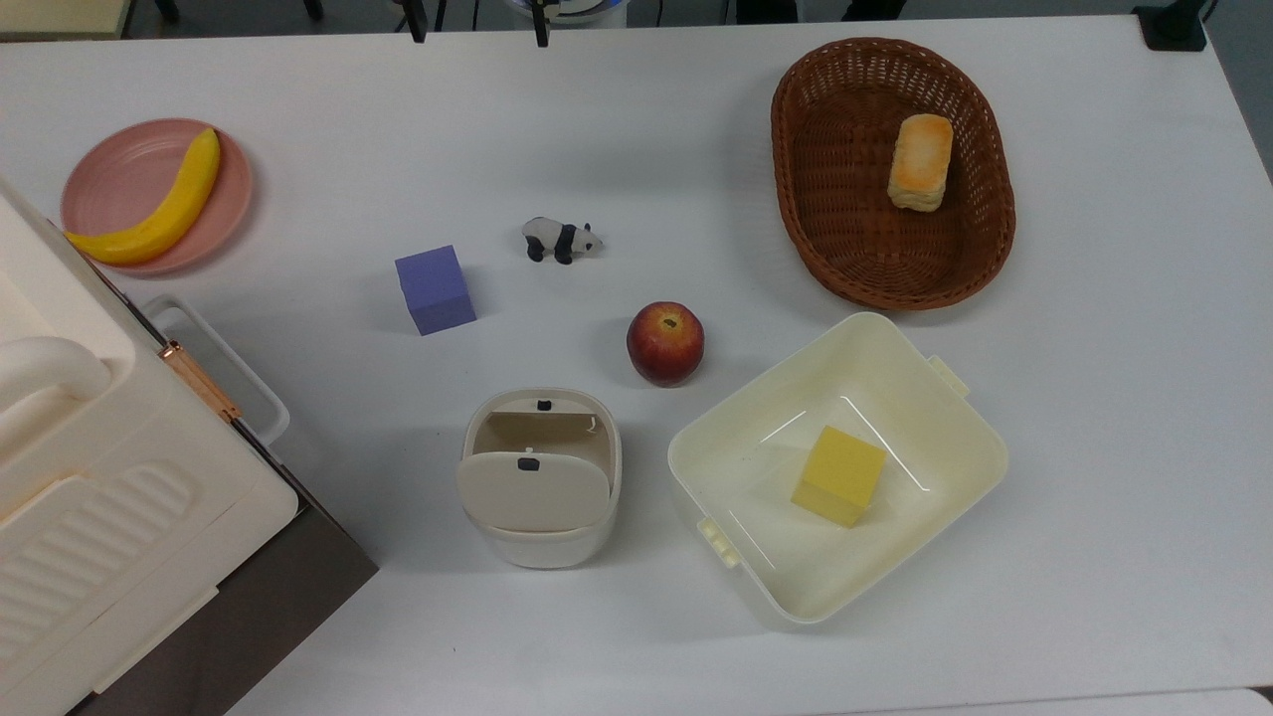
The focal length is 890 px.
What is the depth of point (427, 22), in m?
0.665
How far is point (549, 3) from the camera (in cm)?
62.4
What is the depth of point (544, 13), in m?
0.633
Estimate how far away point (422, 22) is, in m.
0.654
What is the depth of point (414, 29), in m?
0.649
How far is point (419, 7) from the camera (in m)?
0.645
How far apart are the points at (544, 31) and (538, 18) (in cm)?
1.6
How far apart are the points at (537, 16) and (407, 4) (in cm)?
9.3
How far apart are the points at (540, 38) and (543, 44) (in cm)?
0.6
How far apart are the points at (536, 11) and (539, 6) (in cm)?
0.6
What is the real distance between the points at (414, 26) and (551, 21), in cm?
10.0
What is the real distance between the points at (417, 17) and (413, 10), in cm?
0.9
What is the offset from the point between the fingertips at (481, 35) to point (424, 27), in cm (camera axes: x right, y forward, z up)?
-4.2, -0.6, 0.4
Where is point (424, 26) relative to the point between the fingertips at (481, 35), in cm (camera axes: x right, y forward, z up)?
-4.2, -0.6, 0.4
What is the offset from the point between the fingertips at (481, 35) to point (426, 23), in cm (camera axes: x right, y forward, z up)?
-4.2, 0.1, 0.9
